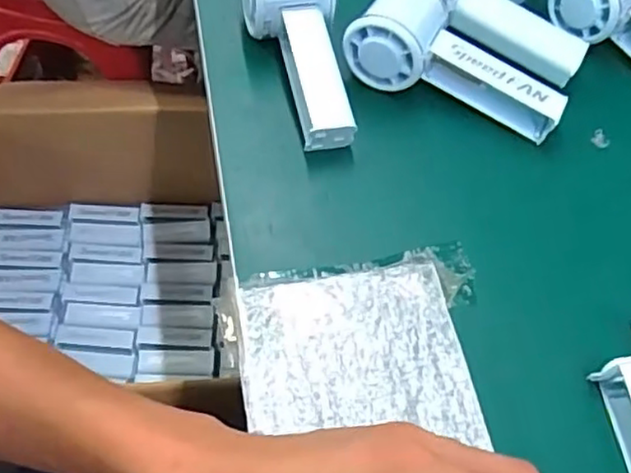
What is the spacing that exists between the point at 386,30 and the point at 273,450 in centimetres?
27.5

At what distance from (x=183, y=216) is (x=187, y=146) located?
0.152 m

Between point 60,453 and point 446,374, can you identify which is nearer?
point 60,453

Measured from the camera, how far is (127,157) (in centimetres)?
91.5

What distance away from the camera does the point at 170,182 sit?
96.8 centimetres

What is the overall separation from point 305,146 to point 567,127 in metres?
0.186

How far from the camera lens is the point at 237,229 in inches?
15.75

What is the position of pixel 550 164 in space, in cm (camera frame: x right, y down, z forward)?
(16.2, -5.0, 45.7)

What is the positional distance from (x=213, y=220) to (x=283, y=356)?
0.680 m

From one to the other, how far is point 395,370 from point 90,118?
63.2cm

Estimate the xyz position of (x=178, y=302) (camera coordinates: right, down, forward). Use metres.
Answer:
(-0.195, 0.093, 0.940)

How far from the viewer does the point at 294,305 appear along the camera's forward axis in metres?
0.376

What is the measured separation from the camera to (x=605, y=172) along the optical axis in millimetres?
456

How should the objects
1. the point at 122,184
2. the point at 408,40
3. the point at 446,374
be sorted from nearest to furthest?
the point at 446,374, the point at 408,40, the point at 122,184

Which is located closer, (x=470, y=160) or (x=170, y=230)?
(x=470, y=160)

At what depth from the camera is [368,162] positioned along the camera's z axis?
1.520 ft

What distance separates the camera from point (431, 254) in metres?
0.406

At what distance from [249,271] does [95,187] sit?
662mm

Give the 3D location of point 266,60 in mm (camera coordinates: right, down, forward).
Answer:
(-36, -131, 484)

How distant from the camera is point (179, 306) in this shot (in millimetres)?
930

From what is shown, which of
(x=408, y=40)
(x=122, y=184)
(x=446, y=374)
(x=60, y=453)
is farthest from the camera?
(x=122, y=184)

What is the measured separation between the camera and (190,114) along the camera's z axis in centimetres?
85.3
